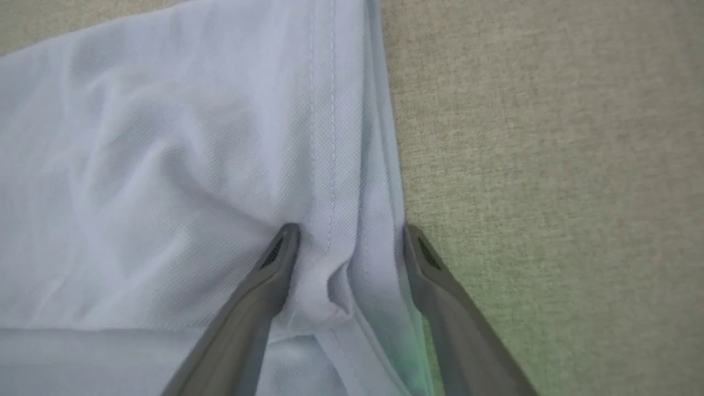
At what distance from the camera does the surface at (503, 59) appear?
approximately 9.4 cm

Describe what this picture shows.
A close-up view shows two dark gripper fingers at a pale, stitched and creased cloth lying on a beige textured surface, with a faint green tint near the bottom.

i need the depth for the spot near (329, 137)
approximately 9.1 cm

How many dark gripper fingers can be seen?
Two gripper fingers.

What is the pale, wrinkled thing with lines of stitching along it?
It is a piece of light-coloured fabric, possibly a garment.

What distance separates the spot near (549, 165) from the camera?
approximately 8.9 cm

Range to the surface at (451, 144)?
approximately 9.4 cm

